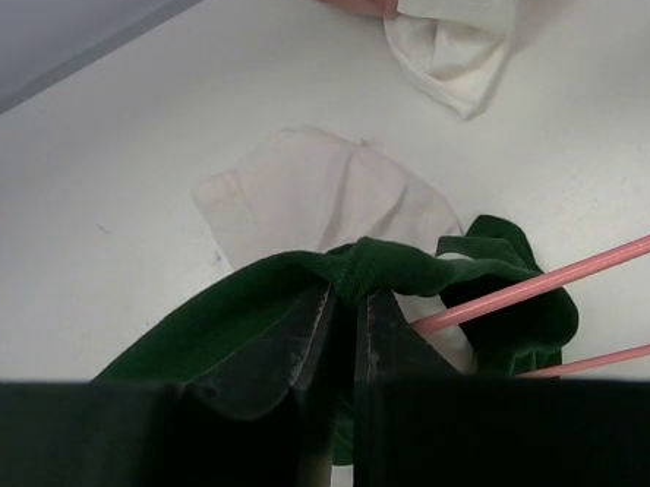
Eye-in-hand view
Looking at this photo, what's the depth of the spot at column 152, row 288? [cm] A rough figure will do. Answer in JSON.

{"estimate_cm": 60}

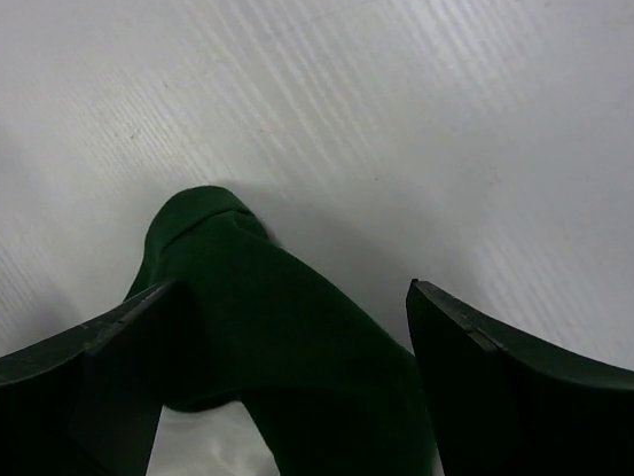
Looking at this photo, what's the depth of the spot at column 162, row 276? [cm] A rough figure will do. Answer in JSON.

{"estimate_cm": 15}

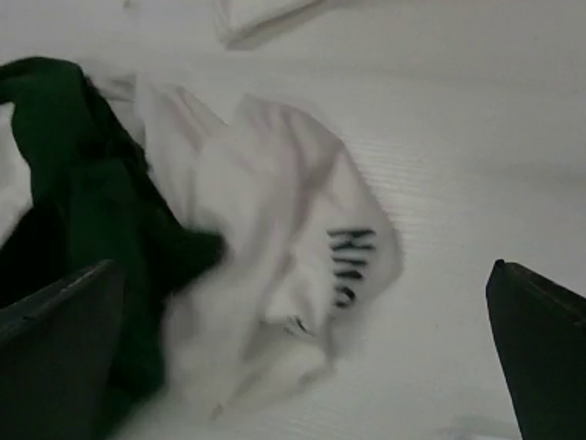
Looking at this photo, what's the depth of the spot at column 406, row 291? [cm] A rough figure will do. Answer in JSON.

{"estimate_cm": 39}

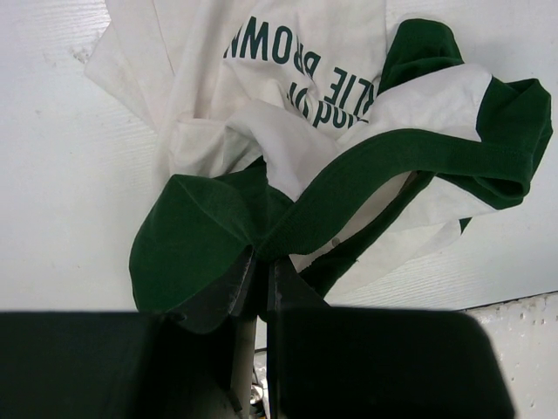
Looking at this photo, what's the depth of the spot at column 132, row 110? [cm] A rough figure will do. Answer in JSON.

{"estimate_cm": 29}

